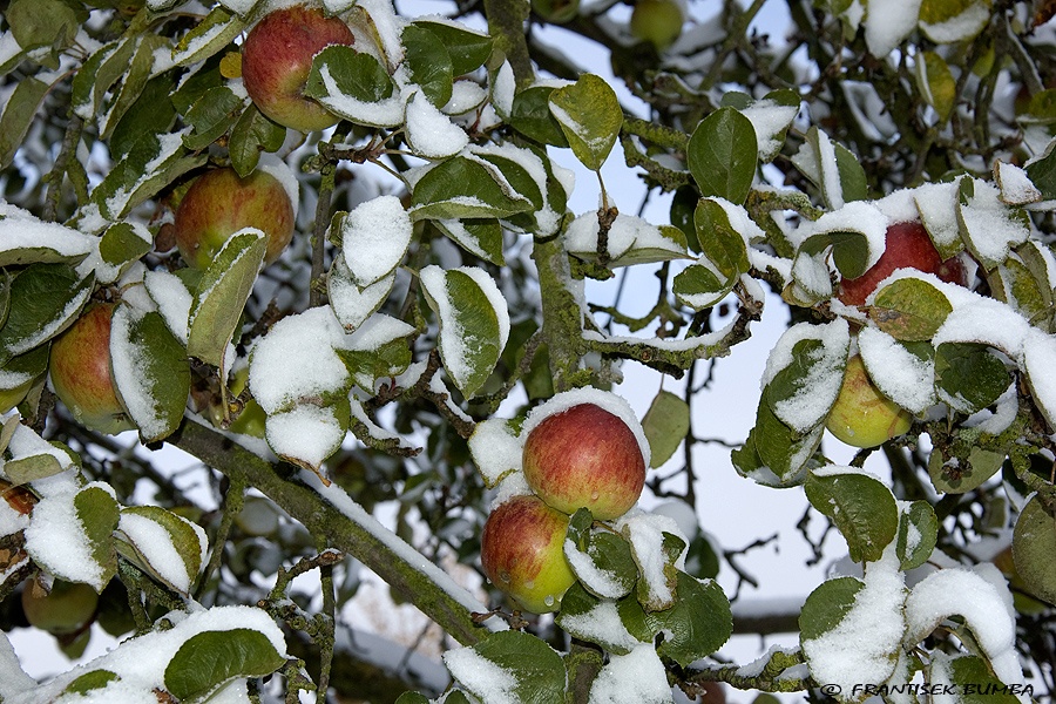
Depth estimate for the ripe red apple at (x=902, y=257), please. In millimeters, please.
Approx. 905 mm.
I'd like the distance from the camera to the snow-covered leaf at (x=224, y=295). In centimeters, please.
Approx. 79 cm.
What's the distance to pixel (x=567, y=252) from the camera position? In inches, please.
Approx. 40 in.
